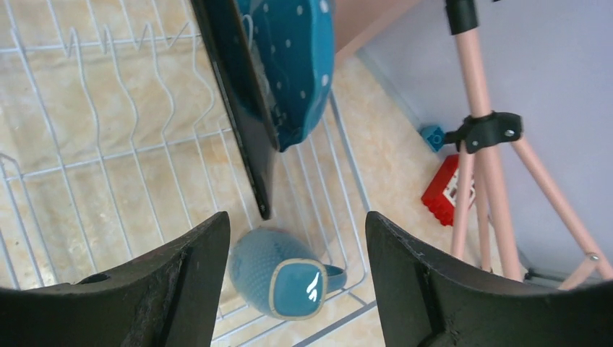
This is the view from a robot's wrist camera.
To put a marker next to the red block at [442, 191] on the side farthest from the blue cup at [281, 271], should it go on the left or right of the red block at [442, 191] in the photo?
Right
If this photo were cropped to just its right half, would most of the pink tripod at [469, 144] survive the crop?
Yes
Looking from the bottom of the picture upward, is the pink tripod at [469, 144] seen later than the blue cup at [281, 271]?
Yes
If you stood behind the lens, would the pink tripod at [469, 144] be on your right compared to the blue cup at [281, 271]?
Yes
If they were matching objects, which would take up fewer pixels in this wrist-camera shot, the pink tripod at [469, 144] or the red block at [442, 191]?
The red block
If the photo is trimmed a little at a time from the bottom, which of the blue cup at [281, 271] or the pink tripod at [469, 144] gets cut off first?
The blue cup
